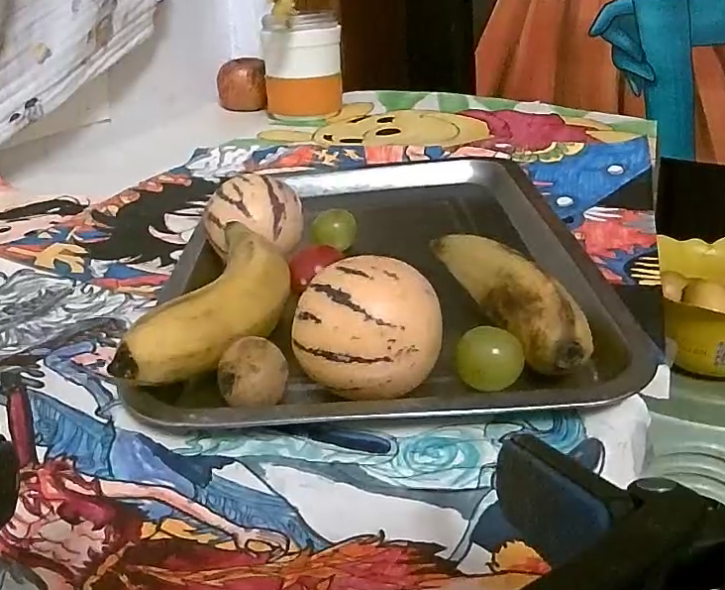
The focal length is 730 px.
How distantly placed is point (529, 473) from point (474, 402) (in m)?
0.14

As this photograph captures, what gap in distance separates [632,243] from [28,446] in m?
0.33

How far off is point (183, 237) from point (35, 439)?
0.738 feet

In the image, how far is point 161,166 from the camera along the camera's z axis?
603mm

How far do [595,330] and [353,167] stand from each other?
0.854 feet

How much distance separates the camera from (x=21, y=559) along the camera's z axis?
0.637 feet

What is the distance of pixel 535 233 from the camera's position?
400 millimetres

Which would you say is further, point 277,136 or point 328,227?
point 277,136

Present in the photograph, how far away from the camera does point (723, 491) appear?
74.5 cm

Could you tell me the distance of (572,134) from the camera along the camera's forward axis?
25.59 inches

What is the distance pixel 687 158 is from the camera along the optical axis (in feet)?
2.94

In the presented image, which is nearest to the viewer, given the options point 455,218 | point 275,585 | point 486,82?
point 275,585

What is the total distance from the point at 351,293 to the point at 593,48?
30.42 inches

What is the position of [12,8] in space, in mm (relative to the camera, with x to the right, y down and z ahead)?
(-281, -235, 524)

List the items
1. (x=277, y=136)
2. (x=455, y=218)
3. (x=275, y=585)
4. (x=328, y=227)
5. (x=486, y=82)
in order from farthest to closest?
(x=486, y=82)
(x=277, y=136)
(x=455, y=218)
(x=328, y=227)
(x=275, y=585)

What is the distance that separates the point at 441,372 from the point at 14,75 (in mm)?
449

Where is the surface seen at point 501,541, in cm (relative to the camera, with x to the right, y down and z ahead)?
(4.2, 7.1, 20.5)

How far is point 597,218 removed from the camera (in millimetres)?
447

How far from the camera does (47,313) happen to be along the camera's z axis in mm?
346

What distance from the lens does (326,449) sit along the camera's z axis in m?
0.25

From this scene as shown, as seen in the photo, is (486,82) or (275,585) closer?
(275,585)

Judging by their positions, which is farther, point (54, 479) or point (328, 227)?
point (328, 227)

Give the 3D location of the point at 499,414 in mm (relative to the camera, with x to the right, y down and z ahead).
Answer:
(50, 43, 262)
